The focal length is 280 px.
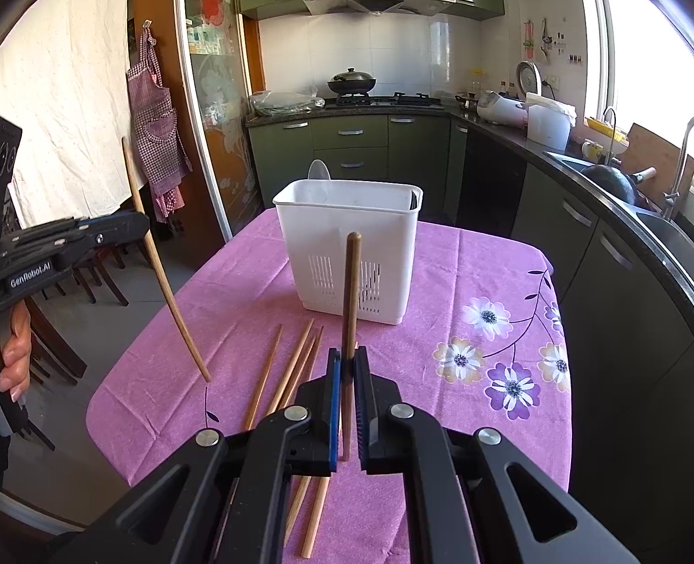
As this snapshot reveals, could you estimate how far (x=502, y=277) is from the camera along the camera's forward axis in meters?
0.389

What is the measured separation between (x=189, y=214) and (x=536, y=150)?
1634mm

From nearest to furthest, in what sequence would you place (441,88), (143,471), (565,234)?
(143,471), (565,234), (441,88)

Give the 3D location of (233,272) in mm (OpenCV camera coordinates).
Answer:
(-186, -16, 438)

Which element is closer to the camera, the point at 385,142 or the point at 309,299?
the point at 309,299

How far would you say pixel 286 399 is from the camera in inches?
10.50

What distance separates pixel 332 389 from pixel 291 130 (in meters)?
1.762

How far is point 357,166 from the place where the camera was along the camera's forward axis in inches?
66.89

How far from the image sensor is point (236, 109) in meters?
1.379

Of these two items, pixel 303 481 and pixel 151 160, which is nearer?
pixel 303 481

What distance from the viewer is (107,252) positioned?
4.280 ft

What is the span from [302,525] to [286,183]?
1864 mm

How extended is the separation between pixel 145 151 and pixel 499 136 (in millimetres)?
1526

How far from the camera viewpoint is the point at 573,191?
55.9 centimetres

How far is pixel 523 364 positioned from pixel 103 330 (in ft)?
6.729

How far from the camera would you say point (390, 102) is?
156.4 cm

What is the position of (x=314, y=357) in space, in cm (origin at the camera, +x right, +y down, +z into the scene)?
(-3.6, 8.5, 30.6)

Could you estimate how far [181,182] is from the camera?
3.911 ft

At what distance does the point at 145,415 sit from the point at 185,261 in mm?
1749

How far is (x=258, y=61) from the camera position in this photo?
5.074 ft

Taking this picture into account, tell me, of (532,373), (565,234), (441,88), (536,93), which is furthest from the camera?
(441,88)

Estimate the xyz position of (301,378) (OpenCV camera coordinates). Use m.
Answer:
(-0.049, 0.103, 0.288)

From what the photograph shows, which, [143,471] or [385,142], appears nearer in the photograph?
[143,471]
